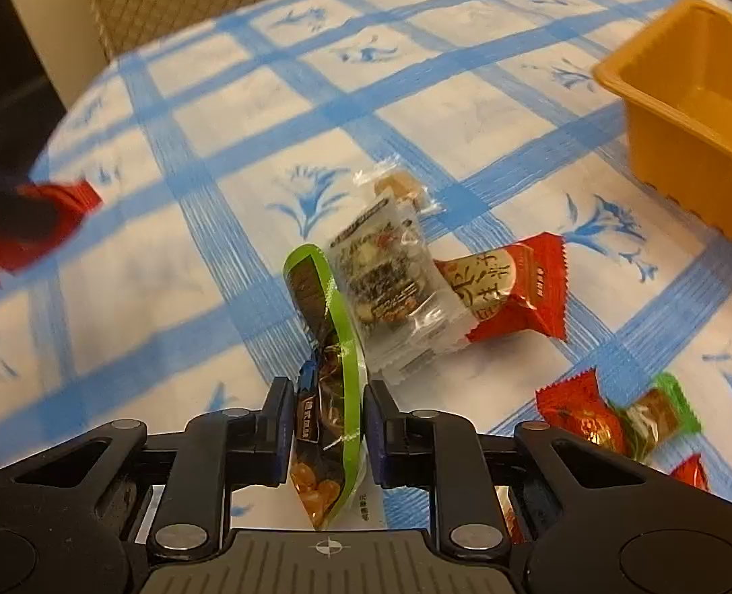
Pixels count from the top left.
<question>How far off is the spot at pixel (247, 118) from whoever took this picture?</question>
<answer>Around 32.9 centimetres.</answer>
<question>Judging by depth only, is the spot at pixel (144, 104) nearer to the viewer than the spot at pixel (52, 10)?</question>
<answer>yep</answer>
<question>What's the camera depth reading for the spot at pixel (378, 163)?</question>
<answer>Estimated at 28.3 centimetres.</answer>
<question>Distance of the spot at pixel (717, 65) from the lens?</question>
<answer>29.0 centimetres from the camera.</answer>
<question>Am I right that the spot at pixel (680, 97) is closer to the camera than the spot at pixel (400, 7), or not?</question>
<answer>yep</answer>
